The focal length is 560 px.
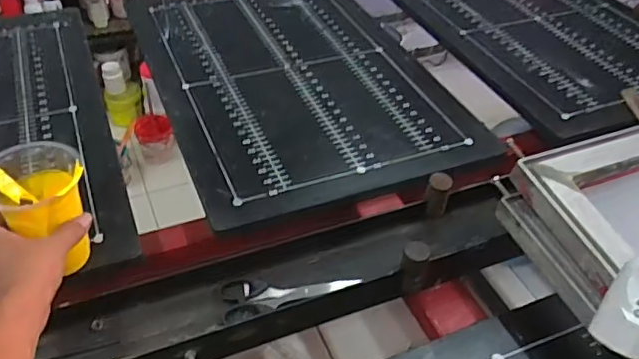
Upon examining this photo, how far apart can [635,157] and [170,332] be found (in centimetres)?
48.2

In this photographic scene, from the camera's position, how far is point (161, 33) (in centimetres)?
93.2

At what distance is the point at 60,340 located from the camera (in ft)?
1.680

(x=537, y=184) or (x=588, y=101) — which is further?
(x=588, y=101)

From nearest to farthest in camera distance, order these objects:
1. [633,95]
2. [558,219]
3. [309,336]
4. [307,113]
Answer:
1. [558,219]
2. [633,95]
3. [307,113]
4. [309,336]

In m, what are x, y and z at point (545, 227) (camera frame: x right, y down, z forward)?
(0.208, 0.044, 0.525)

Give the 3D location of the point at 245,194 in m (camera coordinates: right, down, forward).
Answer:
(-0.088, 0.018, 0.664)

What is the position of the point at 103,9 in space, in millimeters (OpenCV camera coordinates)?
(-808, -635, 2078)

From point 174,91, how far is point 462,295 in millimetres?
486

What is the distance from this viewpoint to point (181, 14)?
993 mm

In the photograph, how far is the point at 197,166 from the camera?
698 mm

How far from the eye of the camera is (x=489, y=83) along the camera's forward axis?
2.929ft

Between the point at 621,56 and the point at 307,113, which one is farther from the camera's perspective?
the point at 621,56

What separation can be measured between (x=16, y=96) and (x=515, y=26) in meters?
0.832

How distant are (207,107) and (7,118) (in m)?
0.268

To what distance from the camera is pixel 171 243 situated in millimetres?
662

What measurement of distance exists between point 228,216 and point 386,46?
1.494ft

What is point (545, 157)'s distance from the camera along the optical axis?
0.544 metres

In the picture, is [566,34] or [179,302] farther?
[566,34]

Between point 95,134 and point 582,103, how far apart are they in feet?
2.264

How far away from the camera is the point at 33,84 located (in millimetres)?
813

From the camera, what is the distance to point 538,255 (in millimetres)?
537

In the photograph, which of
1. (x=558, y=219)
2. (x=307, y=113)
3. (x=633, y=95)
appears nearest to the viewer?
(x=558, y=219)
